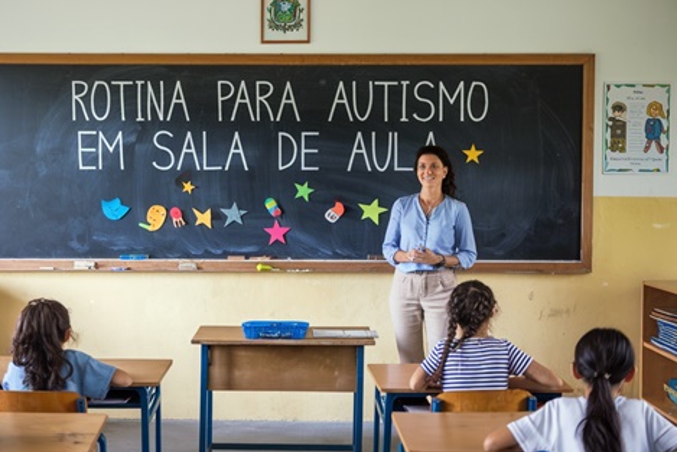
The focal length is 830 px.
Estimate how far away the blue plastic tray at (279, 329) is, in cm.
366.8
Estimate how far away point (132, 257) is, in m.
4.895
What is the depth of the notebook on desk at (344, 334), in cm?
376.4
